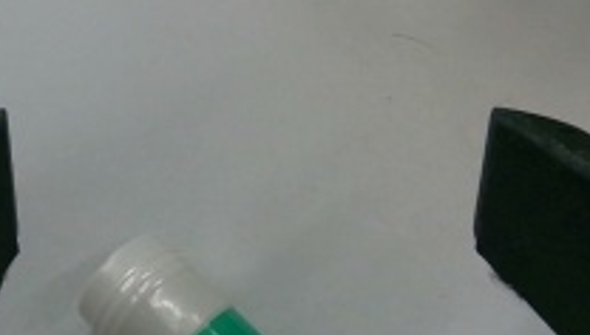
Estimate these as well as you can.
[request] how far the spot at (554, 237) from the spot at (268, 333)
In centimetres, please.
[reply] 9cm.
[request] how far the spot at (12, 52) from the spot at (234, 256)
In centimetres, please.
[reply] 10cm.
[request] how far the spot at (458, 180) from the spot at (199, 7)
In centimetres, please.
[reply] 11cm.
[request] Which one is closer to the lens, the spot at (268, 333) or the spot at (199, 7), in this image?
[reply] The spot at (268, 333).
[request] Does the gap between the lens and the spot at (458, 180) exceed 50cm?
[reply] No.
